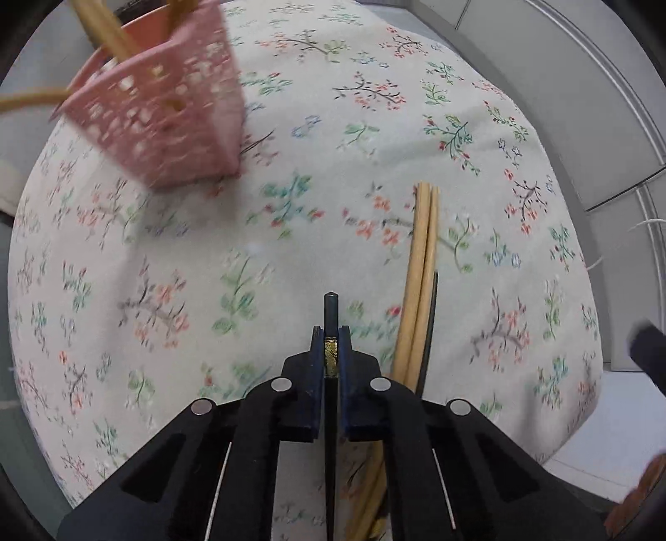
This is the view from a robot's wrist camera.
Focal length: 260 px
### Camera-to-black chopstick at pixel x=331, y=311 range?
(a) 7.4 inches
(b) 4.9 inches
(b)

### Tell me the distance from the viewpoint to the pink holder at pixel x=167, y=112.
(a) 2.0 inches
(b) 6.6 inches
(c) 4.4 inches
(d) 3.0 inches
(d)

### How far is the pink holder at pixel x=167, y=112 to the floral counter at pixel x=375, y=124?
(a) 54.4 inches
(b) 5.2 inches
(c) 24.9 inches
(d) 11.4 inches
(b)

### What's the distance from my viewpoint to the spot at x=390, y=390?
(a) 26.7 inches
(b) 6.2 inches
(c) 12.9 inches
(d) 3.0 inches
(d)

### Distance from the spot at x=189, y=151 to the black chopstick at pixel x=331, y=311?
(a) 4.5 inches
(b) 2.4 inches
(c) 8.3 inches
(a)

